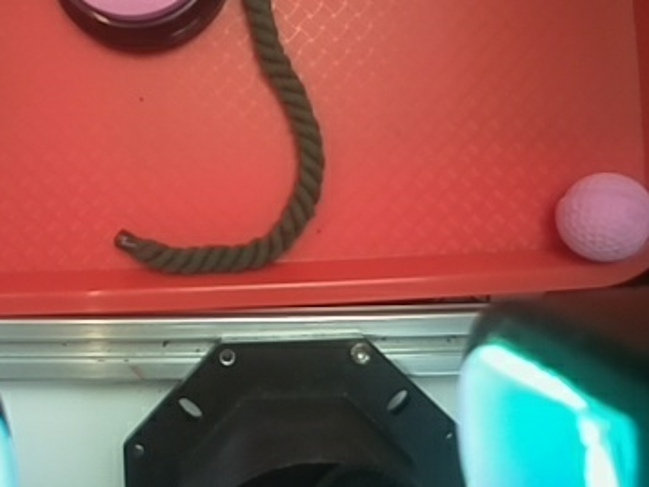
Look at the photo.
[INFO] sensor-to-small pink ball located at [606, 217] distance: 27.8 centimetres
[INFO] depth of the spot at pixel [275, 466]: 20.7 centimetres
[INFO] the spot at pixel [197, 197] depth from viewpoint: 28.5 centimetres
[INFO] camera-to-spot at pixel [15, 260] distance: 27.5 centimetres
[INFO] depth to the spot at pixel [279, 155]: 29.0 centimetres
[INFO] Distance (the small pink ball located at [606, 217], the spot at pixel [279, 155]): 15.0 centimetres
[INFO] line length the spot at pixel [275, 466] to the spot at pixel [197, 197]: 13.2 centimetres
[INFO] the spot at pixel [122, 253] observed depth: 28.3 centimetres
